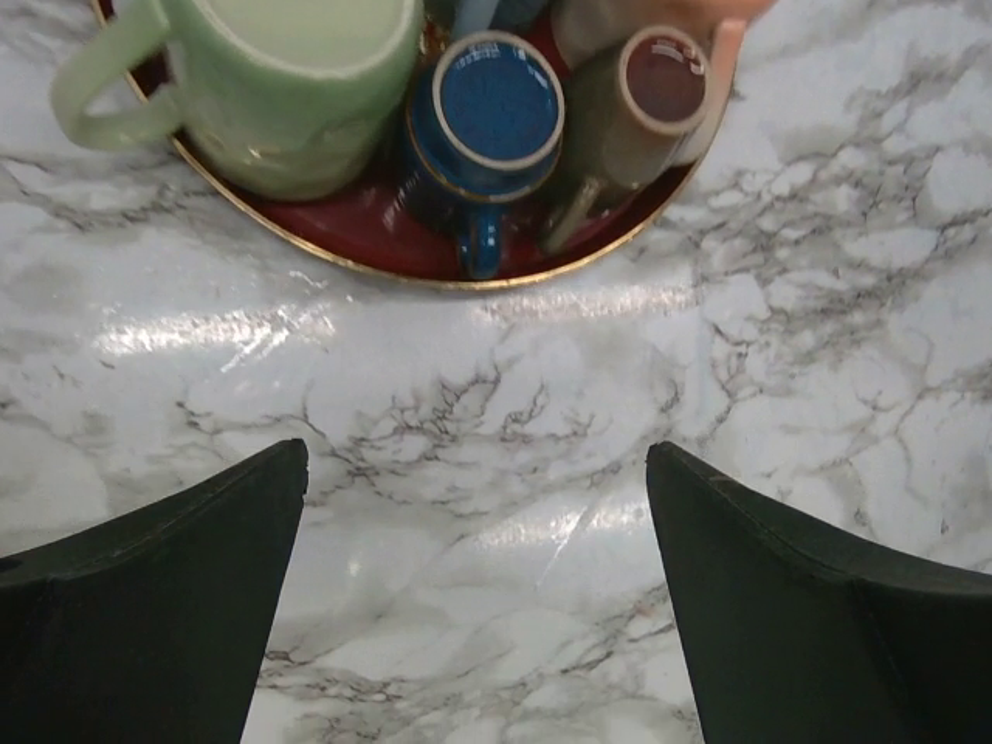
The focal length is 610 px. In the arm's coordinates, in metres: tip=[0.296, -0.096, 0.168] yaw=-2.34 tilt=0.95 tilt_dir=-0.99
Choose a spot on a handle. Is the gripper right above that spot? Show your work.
Handle: at (563, 225)
Going straight down, the gripper lands at: (397, 432)
Offset right in the picture ≈ 0.068 m
Offset up in the picture ≈ 0.094 m
Picture right, in the arm's axes = (cos(yaw), sin(yaw)) = (cos(-2.34), sin(-2.34)) = (-0.696, -0.718)
Picture up, in the arm's axes = (-sin(yaw), cos(yaw)) = (0.718, -0.696)
Move = offset right × picture right + offset up × picture up = 0.068 × (-0.696, -0.718) + 0.094 × (0.718, -0.696) = (0.020, -0.114) m
Goal = tip + move = (0.296, -0.096) + (0.020, -0.114) = (0.316, -0.210) m
Length of the move = √(0.020² + (-0.114)²) = 0.116 m
Lined up (within 0.02 m)? 0.116 ≥ 0.02, so no
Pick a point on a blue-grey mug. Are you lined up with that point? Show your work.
Blue-grey mug: at (484, 123)
Going straight down, the gripper lands at: (397, 432)
Offset right in the picture ≈ 0.020 m
Offset up in the picture ≈ 0.114 m
Picture right, in the arm's axes = (cos(yaw), sin(yaw)) = (cos(-2.34), sin(-2.34)) = (-0.696, -0.718)
Picture up, in the arm's axes = (-sin(yaw), cos(yaw)) = (0.718, -0.696)
Move = offset right × picture right + offset up × picture up = 0.020 × (-0.696, -0.718) + 0.114 × (0.718, -0.696) = (0.068, -0.094) m
Goal = tip + move = (0.296, -0.096) + (0.068, -0.094) = (0.364, -0.190) m
Length of the move = √(0.068² + (-0.094)²) = 0.116 m
Lined up (within 0.02 m)? 0.116 ≥ 0.02, so no
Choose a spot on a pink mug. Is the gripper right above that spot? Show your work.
Pink mug: at (574, 30)
Going straight down, the gripper lands at: (397, 432)
Offset right in the picture ≈ 0.080 m
Offset up in the picture ≈ 0.193 m
Picture right, in the arm's axes = (cos(yaw), sin(yaw)) = (cos(-2.34), sin(-2.34)) = (-0.696, -0.718)
Picture up, in the arm's axes = (-sin(yaw), cos(yaw)) = (0.718, -0.696)
Move = offset right × picture right + offset up × picture up = 0.080 × (-0.696, -0.718) + 0.193 × (0.718, -0.696) = (0.083, -0.192) m
Goal = tip + move = (0.296, -0.096) + (0.083, -0.192) = (0.379, -0.288) m
Length of the move = √(0.083² + (-0.192)²) = 0.209 m
Lined up (within 0.02 m)? 0.209 ≥ 0.02, so no
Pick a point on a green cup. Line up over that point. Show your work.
Green cup: at (287, 89)
Going straight down, the gripper lands at: (397, 432)
Offset right in the picture ≈ -0.046 m
Offset up in the picture ≈ 0.111 m
Picture right, in the arm's axes = (cos(yaw), sin(yaw)) = (cos(-2.34), sin(-2.34)) = (-0.696, -0.718)
Picture up, in the arm's axes = (-sin(yaw), cos(yaw)) = (0.718, -0.696)
Move = offset right × picture right + offset up × picture up = -0.046 × (-0.696, -0.718) + 0.111 × (0.718, -0.696) = (0.112, -0.044) m
Goal = tip + move = (0.296, -0.096) + (0.112, -0.044) = (0.408, -0.140) m
Length of the move = √(0.112² + (-0.044)²) = 0.120 m
Already lined up (within 0.02 m)? 0.120 ≥ 0.02, so no
